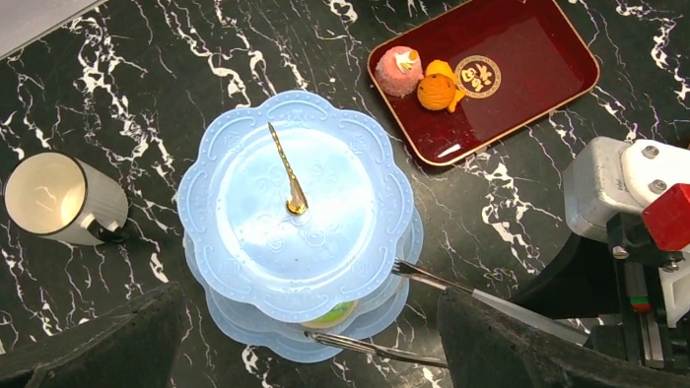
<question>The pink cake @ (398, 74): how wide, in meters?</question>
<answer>That'd be about 0.053 meters.</answer>
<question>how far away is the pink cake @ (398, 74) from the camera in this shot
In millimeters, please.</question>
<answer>It's about 490 millimeters away.</answer>
